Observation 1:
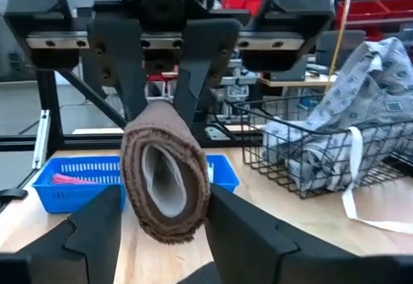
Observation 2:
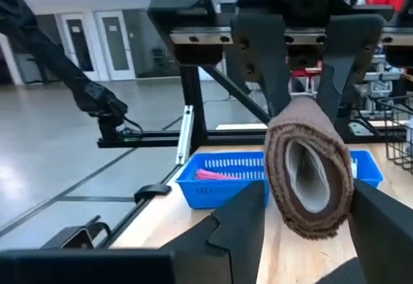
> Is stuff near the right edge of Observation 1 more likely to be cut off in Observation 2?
Yes.
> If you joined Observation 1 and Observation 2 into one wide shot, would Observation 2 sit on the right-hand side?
No.
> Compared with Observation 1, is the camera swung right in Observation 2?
No.
